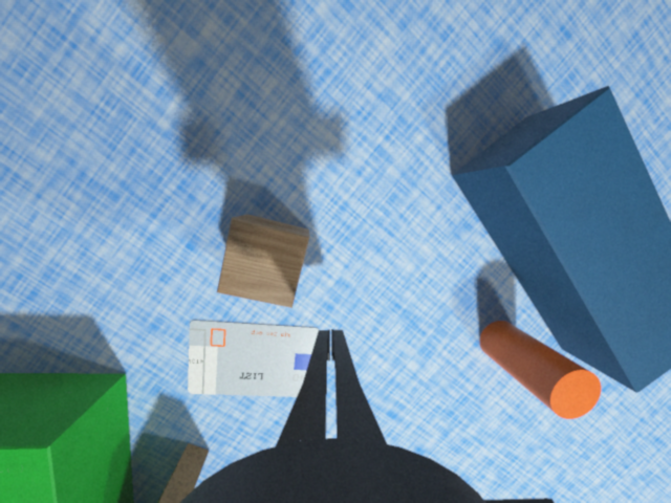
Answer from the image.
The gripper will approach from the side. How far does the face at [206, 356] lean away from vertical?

90 deg

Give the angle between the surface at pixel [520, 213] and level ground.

90 deg

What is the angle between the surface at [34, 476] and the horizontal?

0 deg

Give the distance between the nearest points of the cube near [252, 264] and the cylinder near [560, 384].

143 millimeters

